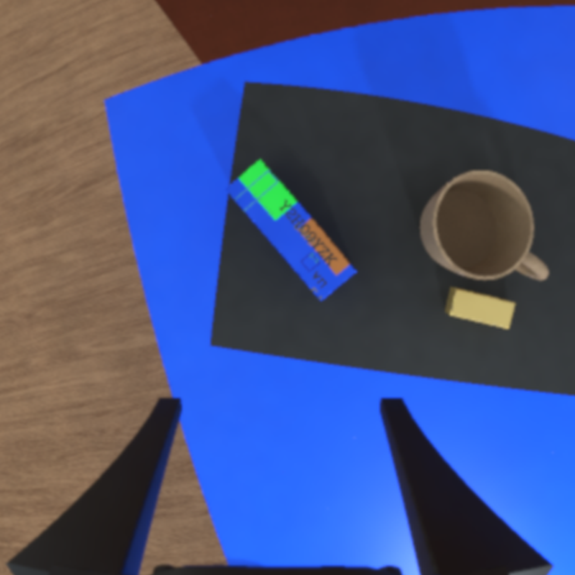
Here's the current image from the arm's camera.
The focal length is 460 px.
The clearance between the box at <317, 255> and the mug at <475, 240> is 58 millimetres.
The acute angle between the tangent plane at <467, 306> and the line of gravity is 90 degrees.
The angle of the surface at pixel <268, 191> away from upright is 90 degrees.
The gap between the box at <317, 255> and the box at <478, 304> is 82 millimetres.
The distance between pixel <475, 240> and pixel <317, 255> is 134 millimetres.
